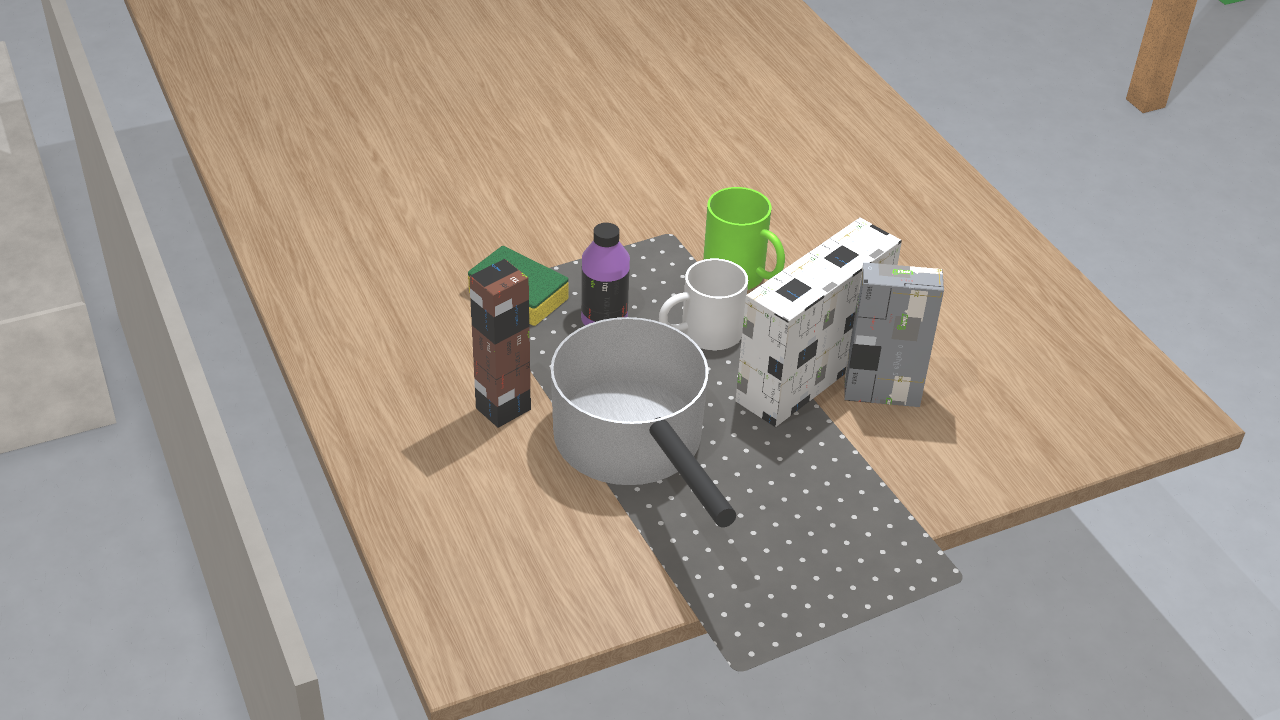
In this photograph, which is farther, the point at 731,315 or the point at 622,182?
the point at 622,182

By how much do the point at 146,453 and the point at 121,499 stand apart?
10.4 centimetres

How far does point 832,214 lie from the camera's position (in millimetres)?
2101

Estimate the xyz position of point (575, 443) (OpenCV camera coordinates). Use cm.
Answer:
(-6.9, 8.9, 171.3)

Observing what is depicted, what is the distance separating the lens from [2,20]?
11.840 ft

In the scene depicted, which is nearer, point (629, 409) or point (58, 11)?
point (629, 409)

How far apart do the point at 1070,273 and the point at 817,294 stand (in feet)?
1.521

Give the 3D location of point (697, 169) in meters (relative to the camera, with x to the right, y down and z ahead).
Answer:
(0.078, -0.258, 2.166)

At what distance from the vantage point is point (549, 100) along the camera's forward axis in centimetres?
228.0

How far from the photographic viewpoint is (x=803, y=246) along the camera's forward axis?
204.8 cm

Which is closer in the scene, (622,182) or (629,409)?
(629,409)

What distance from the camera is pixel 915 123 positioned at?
2.267 metres

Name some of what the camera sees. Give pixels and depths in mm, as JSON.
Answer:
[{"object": "bottle", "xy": [604, 276], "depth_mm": 1853}]

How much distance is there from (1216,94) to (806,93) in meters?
1.620

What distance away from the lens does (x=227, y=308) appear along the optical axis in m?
2.899

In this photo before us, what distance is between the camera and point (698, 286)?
75.27 inches

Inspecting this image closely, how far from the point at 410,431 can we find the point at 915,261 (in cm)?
68.7

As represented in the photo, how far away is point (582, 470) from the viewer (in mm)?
1734
